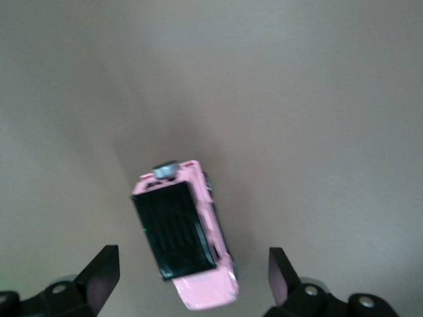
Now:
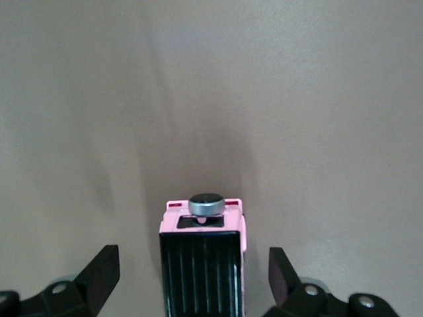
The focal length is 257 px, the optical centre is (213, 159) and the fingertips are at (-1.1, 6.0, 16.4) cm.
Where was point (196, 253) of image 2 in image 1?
[161, 204]
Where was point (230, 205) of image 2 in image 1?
[187, 166]
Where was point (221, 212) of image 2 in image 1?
[178, 172]
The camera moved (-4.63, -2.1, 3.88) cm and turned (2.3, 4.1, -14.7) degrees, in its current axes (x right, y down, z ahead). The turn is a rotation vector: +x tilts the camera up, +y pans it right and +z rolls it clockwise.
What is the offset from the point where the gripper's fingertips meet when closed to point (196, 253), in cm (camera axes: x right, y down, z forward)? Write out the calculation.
Match in image 1: (161, 204)
Lens distortion: small
Corrected for the turn = (161, 204) rotated by (-2.3, -4.1, 14.7) degrees = (130, 198)
Disparity in x = 130 - 196 = -66 px
Pixels from centre = 130 - 213 = -83 px
Depth = (focal length × move right - pixels from centre × move ahead) / disparity = (257 × (-4.63) - (-83) × 3.88) / (-66) = (-1189.91 - (-322.04)) / (-66) = -867.87 / (-66) = 13.1 cm
Right of the camera = (x - centre x) × depth / focal length = (196 - 213) × 13.1 / 257 = -0.9 cm
Down from the camera = (y - centre y) × depth / focal length = (253 - 159) × 13.1 / 257 = 4.8 cm
From the fingertips = (right, down, depth) - fingertips = (-0.9, 4.8, 13.1) - (-1.1, 6.0, 16.4) = (0.2, -1.2, -3.3) cm
If I closed now, would that point be between the fingertips? maybe
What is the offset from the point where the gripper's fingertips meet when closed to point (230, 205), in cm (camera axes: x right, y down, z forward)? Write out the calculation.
Match in image 1: (187, 166)
Lens distortion: small
Corrected for the turn = (187, 166) rotated by (-2.3, -4.1, 14.7) degrees = (166, 167)
Disparity in x = 166 - 230 = -64 px
Pixels from centre = 166 - 213 = -47 px
Depth = (focal length × move right - pixels from centre × move ahead) / disparity = (257 × (-4.63) - (-47) × 3.88) / (-64) = (-1189.91 - (-182.36)) / (-64) = -1007.55 / (-64) = 15.7 cm
Right of the camera = (x - centre x) × depth / focal length = (230 - 213) × 15.7 / 257 = 1.0 cm
Down from the camera = (y - centre y) × depth / focal length = (205 - 159) × 15.7 / 257 = 2.8 cm
From the fingertips = (right, down, depth) - fingertips = (1.0, 2.8, 15.7) - (-1.1, 6.0, 16.4) = (2.1, -3.2, -0.7) cm
If I closed now, would that point be between the fingertips? no
